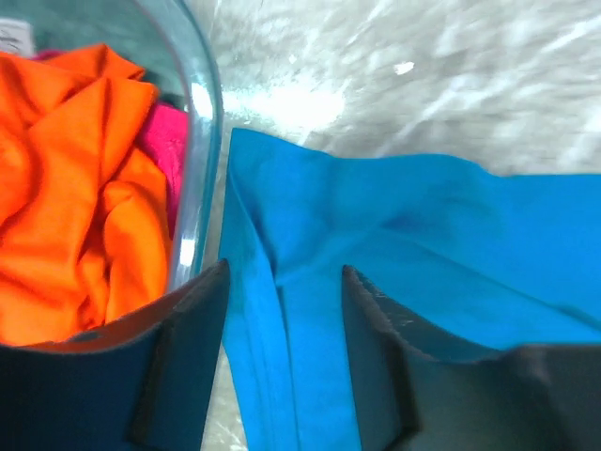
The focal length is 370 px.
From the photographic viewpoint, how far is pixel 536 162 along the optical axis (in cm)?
23.1

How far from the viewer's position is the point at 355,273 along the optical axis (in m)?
0.130

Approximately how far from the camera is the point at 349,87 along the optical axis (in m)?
0.230

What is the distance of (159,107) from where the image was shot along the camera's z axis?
0.221m

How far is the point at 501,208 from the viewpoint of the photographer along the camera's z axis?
230 mm

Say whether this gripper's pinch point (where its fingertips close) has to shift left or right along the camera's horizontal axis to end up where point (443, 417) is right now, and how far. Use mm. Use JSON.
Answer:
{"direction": "right", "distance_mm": 26}

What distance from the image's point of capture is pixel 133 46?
0.234 metres

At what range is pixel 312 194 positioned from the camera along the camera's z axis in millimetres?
245

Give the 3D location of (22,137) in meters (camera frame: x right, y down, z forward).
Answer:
(-0.140, -0.046, 0.184)

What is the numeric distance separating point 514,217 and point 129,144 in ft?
0.789

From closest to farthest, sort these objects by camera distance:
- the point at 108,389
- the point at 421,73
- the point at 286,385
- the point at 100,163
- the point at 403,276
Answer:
1. the point at 108,389
2. the point at 100,163
3. the point at 421,73
4. the point at 403,276
5. the point at 286,385

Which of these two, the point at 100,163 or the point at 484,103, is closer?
the point at 100,163

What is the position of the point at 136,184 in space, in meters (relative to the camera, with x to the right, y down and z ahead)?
(-0.094, -0.025, 0.211)

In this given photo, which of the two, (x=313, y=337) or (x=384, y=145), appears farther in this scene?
(x=313, y=337)

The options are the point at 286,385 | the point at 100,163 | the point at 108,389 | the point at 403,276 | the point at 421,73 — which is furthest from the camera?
the point at 286,385

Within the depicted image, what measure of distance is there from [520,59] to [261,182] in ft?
0.573

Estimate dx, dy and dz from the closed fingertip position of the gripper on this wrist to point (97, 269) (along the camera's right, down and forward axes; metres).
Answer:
(-0.097, 0.003, 0.037)

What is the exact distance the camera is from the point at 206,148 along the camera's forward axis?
0.164 m

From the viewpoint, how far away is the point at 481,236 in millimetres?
233

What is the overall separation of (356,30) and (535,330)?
232 mm

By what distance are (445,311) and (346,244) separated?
87mm

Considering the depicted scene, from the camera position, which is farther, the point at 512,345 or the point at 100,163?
the point at 512,345

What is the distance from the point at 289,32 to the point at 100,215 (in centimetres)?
15.6

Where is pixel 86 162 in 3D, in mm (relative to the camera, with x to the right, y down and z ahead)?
(-115, -36, 197)

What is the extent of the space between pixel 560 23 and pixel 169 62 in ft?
0.777

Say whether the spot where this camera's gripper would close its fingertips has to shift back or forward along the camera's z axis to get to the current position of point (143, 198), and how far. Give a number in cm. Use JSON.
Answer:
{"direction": "forward", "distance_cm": 5.5}

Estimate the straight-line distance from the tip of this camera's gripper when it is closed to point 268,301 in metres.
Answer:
0.118
